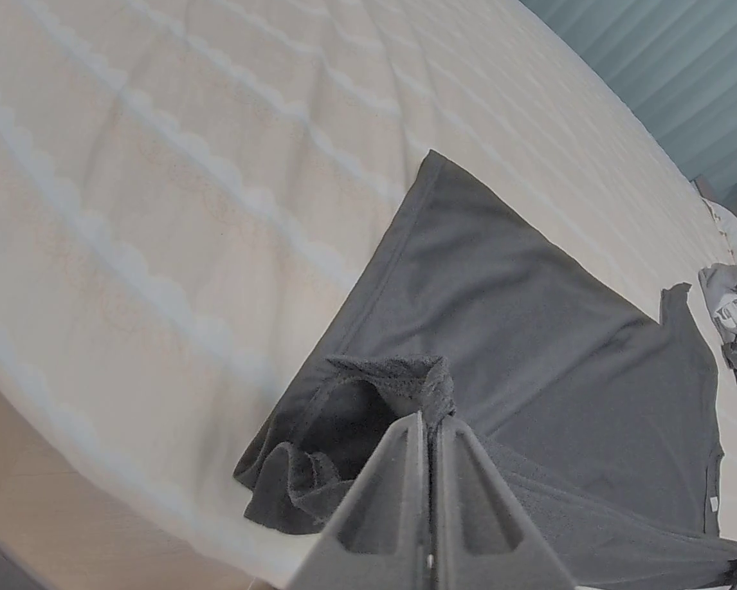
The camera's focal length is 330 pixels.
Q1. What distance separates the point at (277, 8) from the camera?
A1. ~275 mm

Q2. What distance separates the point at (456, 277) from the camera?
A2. ~231 mm

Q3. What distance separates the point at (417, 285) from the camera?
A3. ~216 mm

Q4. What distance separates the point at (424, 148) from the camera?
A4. ~278 mm

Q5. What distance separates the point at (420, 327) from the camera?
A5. ~206 mm

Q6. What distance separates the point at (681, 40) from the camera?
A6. ~755 mm

